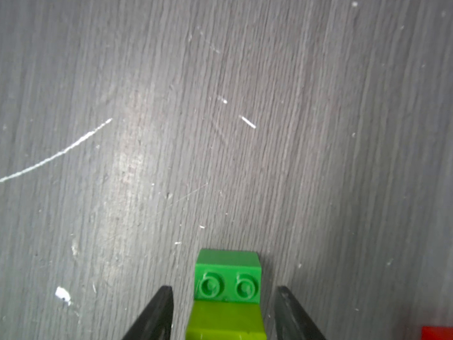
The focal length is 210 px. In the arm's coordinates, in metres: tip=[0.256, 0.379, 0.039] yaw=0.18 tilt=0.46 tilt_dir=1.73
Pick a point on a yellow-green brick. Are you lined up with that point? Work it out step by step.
Yellow-green brick: at (225, 332)
Going straight down, the gripper lands at: (231, 293)
Offset right in the picture ≈ -0.002 m
Offset up in the picture ≈ -0.007 m
Picture right, in the arm's axes = (cos(yaw), sin(yaw)) = (cos(0.18), sin(0.18)) = (0.984, 0.179)
Picture up, in the arm's axes = (-sin(yaw), cos(yaw)) = (-0.179, 0.984)
Move = offset right * picture right + offset up * picture up = -0.002 * (0.984, 0.179) + (-0.007) * (-0.179, 0.984) = (-0.001, -0.007) m
New position = tip + move = (0.256, 0.379) + (-0.001, -0.007) = (0.255, 0.372) m
Distance to move = sqrt((-0.001)^2 + (-0.007)^2) = 0.007 m
Lined up (within 0.02 m)? 0.007 < 0.02, so yes
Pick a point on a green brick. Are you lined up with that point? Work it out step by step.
Green brick: at (227, 275)
Going straight down, the gripper lands at: (231, 293)
Offset right in the picture ≈ -0.002 m
Offset up in the picture ≈ 0.006 m
Picture right, in the arm's axes = (cos(yaw), sin(yaw)) = (cos(0.18), sin(0.18)) = (0.984, 0.179)
Picture up, in the arm's axes = (-sin(yaw), cos(yaw)) = (-0.179, 0.984)
Move = offset right * picture right + offset up * picture up = -0.002 * (0.984, 0.179) + 0.006 * (-0.179, 0.984) = (-0.003, 0.006) m
New position = tip + move = (0.256, 0.379) + (-0.003, 0.006) = (0.253, 0.385) m
Distance to move = sqrt((-0.003)^2 + 0.006^2) = 0.007 m
Lined up (within 0.02 m)? 0.007 < 0.02, so yes
